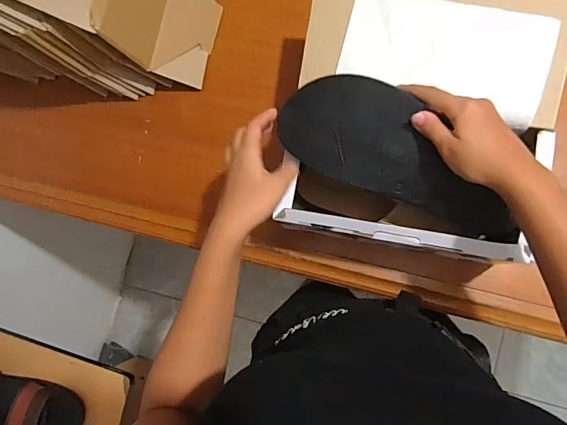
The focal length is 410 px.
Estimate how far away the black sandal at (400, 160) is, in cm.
43.9
